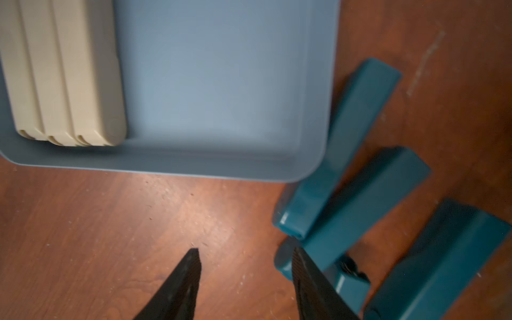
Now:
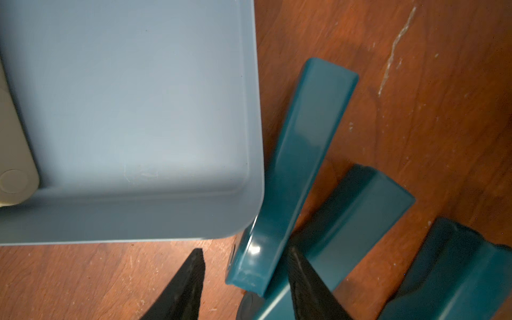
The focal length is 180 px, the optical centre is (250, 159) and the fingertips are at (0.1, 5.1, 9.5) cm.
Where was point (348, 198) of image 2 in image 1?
[380, 168]
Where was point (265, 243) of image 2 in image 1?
[307, 201]
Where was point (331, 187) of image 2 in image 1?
[362, 164]
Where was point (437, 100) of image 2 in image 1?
[452, 105]
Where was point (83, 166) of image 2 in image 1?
[164, 124]
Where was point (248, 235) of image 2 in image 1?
[294, 193]
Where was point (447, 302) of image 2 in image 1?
[445, 258]
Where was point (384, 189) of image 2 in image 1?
[409, 161]
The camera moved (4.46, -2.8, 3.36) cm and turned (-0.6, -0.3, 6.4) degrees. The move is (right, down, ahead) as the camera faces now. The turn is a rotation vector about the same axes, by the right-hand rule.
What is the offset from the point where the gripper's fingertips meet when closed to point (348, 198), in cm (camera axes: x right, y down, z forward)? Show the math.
Match in image 1: (380, 168)
Lens distortion: small
With the camera's turn undone = (380, 168) rotated by (0.6, 0.3, -6.4) degrees = (382, 151)
Shift in y = 151 - 198 = -47 px
Pixels from centre = 151 - 159 = -8 px
Depth = (focal length * move down - pixels from centre * move ahead) / shift = (180 * (-2.8) - (-8) * 3.36) / (-47) = (-504 - (-26.88)) / (-47) = -477.12 / (-47) = 10.2 cm
Right of the camera ≈ 5.6 cm
Down from the camera ≈ 2.0 cm
From the fingertips = (right, down, depth) - fingertips = (5.6, 2.0, 10.2) - (0.1, 5.1, 9.5) = (5.5, -3.1, 0.7) cm
If I closed now, would that point be between the fingertips? no
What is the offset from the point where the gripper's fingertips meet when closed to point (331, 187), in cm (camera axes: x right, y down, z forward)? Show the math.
Match in image 1: (362, 164)
Lens distortion: small
With the camera's turn undone = (362, 164) rotated by (0.6, 0.3, -6.4) degrees = (363, 150)
Shift in y = 150 - 187 = -37 px
Pixels from centre = 150 - 159 = -9 px
Depth = (focal length * move down - pixels from centre * move ahead) / shift = (180 * (-2.8) - (-9) * 3.36) / (-37) = (-504 - (-30.24)) / (-37) = -473.76 / (-37) = 12.8 cm
Right of the camera = (x - centre x) * depth / focal length = (331 - 250) * 12.8 / 180 = 5.8 cm
Down from the camera = (y - centre y) * depth / focal length = (187 - 159) * 12.8 / 180 = 2.0 cm
From the fingertips = (right, down, depth) - fingertips = (5.8, 2.0, 12.8) - (0.1, 5.1, 9.5) = (5.7, -3.1, 3.3) cm
If I closed now, would that point be between the fingertips? no
